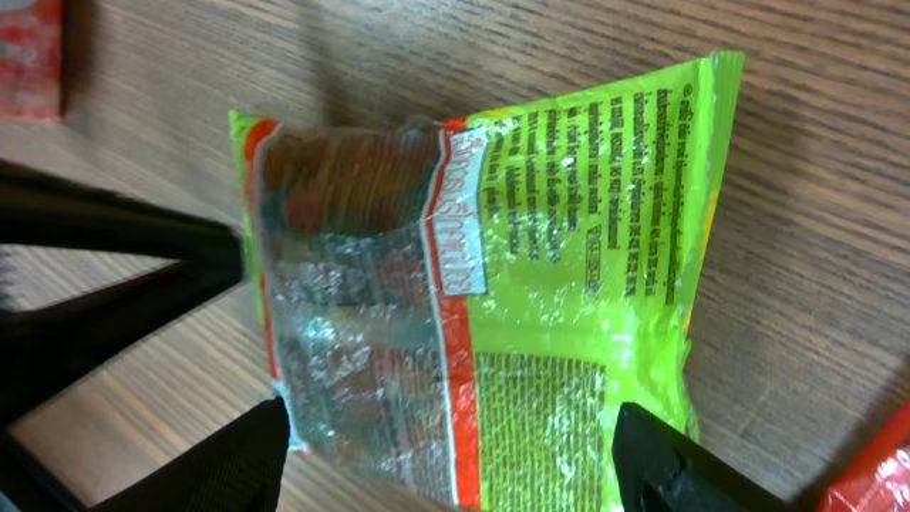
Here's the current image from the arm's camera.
To grasp the red packet at x=39, y=104, the jaws have to slide left.
The axial distance from the jaws to the red packet at x=39, y=104 is 15.9 cm.
The TCP, moving up or down in the tool frame to center on the red packet at x=39, y=104, needs to go 4.5 cm up.
